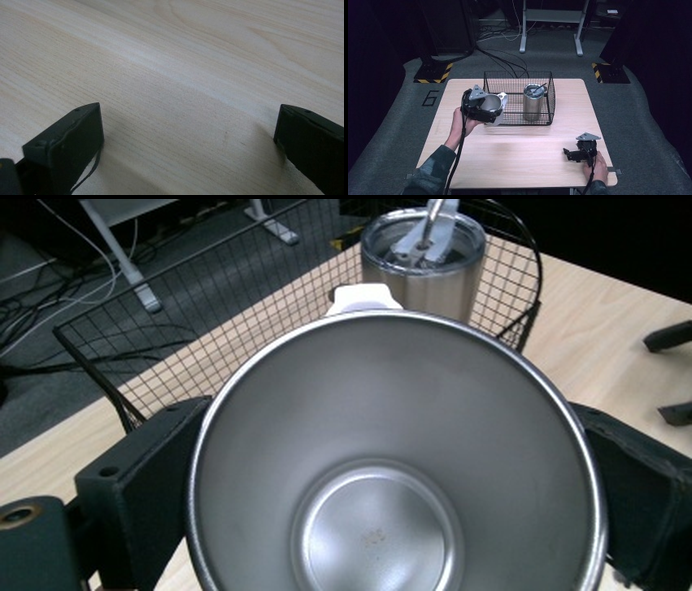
Tell me the distance between the spot at (273, 245) and the tumbler located at (424, 272).
[A] 391 cm
[B] 87 cm
[C] 41 cm
[D] 184 cm
[D] 184 cm
How far away from the viewer does the spot at (273, 245) sit?
[A] 186 cm
[B] 85 cm
[C] 407 cm
[D] 887 cm
[A] 186 cm
distance from camera to the tumbler located at (424, 272)?
[A] 22 cm
[B] 43 cm
[C] 6 cm
[D] 12 cm
[A] 22 cm
Camera-to-spot at (442, 235) range?
[A] 25 cm
[B] 13 cm
[C] 47 cm
[A] 25 cm
